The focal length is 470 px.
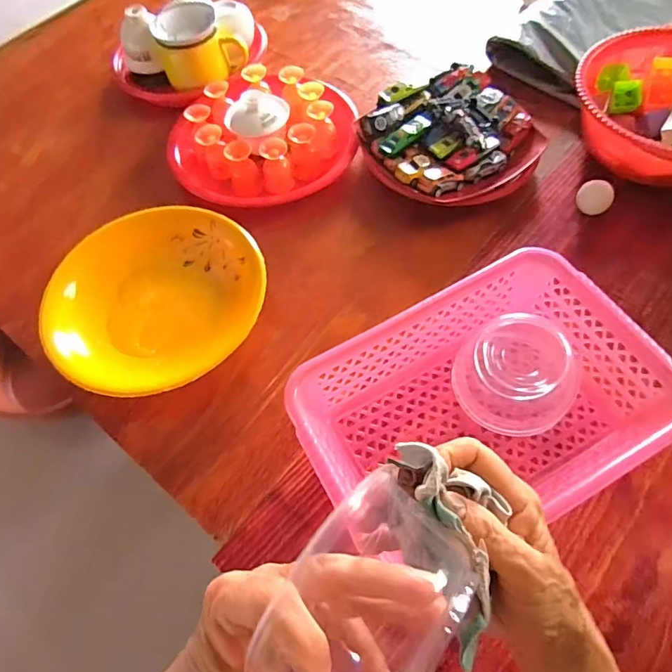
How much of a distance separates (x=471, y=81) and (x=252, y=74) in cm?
30.0

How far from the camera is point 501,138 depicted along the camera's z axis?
60.8 centimetres

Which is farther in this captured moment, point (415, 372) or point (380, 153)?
point (380, 153)

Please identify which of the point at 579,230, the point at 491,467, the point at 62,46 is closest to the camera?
the point at 491,467

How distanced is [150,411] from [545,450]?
39.8 cm

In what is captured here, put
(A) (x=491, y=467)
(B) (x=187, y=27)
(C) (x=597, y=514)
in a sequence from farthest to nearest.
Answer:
(B) (x=187, y=27) > (C) (x=597, y=514) > (A) (x=491, y=467)

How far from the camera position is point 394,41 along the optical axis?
2.705 ft

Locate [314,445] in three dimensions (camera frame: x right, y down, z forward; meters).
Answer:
(-0.017, 0.092, 0.390)

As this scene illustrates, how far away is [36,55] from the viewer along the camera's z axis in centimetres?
84.5

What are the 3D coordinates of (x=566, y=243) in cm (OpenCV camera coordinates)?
(27.7, -10.9, 57.0)

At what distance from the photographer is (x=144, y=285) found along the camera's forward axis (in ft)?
1.89

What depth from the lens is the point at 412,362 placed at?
492 millimetres

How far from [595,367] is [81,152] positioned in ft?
2.49

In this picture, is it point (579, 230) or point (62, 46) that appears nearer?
point (579, 230)

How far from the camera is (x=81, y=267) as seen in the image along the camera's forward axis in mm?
563

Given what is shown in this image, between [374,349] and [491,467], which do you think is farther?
[374,349]

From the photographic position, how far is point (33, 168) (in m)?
0.72

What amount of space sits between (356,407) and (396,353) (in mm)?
70

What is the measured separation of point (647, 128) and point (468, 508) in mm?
569

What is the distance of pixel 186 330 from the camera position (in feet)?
1.79

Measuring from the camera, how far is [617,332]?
427mm

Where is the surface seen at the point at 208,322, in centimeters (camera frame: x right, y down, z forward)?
(-14.5, -1.3, 54.7)

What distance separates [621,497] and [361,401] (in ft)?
0.84
